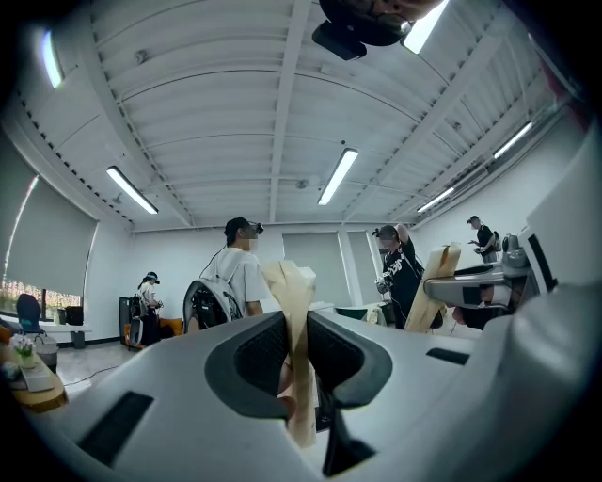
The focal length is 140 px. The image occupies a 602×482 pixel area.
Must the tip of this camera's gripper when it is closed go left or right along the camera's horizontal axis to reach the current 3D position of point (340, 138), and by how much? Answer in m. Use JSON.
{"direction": "right", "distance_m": 0.517}

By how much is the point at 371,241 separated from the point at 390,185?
1596mm

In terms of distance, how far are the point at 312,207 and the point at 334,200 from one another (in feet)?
1.59

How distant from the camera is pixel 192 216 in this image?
2.59m

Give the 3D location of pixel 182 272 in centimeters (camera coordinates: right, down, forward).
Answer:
(-233.5, 65.0, 237.1)

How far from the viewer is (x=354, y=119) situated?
1.26m

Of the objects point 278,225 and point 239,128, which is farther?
point 278,225

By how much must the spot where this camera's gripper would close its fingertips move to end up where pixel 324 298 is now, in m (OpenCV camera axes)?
(0.558, 1.231, 2.841)

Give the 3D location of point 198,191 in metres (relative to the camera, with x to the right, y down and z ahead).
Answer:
(-1.670, -0.817, 2.006)

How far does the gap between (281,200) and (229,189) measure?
96.6 centimetres

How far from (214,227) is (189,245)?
67.4 cm

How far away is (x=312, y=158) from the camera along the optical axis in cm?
180.1

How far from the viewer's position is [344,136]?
1487 mm

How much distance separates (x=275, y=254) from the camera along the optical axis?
9.782ft

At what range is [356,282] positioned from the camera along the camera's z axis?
3.12m

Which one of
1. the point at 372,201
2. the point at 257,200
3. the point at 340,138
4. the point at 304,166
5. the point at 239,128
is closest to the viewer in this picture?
the point at 239,128

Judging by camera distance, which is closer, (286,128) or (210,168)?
(286,128)

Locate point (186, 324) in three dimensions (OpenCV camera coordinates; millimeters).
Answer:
(-581, 438, 560)

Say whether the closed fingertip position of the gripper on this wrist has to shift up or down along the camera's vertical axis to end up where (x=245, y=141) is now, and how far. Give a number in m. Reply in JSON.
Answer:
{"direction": "up", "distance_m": 1.218}

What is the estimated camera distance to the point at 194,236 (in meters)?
2.67

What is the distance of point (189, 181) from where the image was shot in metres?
1.73

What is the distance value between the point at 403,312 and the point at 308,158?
2113mm

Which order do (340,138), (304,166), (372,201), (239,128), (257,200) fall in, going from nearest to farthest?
(239,128) < (340,138) < (304,166) < (257,200) < (372,201)

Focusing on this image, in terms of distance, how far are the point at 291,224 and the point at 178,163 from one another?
2.47 m

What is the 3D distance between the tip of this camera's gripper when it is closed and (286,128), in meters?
1.80

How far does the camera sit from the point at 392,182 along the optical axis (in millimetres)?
2369

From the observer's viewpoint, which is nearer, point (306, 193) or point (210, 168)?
point (210, 168)
